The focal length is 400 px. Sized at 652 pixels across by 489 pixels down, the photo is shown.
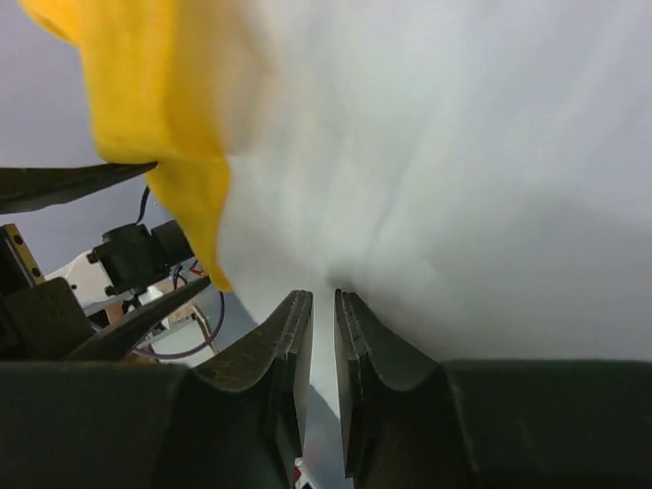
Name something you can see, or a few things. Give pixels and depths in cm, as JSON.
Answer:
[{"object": "pillow", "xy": [458, 153], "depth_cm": 9.3}]

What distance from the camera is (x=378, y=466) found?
6.3cm

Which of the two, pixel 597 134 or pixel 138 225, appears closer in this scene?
pixel 597 134

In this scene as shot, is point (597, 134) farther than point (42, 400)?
Yes

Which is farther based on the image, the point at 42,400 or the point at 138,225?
the point at 138,225

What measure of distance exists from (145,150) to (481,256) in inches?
6.88

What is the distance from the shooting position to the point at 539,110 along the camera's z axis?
0.077 meters

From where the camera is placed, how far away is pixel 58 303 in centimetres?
22.6

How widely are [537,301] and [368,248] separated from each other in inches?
2.14

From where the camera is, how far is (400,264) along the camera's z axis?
4.80 inches

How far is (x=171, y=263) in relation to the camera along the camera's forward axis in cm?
56.9

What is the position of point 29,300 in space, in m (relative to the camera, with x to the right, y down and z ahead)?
(-0.154, 0.030, 0.208)

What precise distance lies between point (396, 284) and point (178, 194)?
0.516 feet

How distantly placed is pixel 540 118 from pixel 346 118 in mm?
56

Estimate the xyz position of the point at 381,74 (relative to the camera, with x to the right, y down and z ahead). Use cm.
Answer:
(1.5, -4.3, 10.2)

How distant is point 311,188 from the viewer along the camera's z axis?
148 mm

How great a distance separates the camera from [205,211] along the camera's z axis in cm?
23.3

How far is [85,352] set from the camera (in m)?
0.189
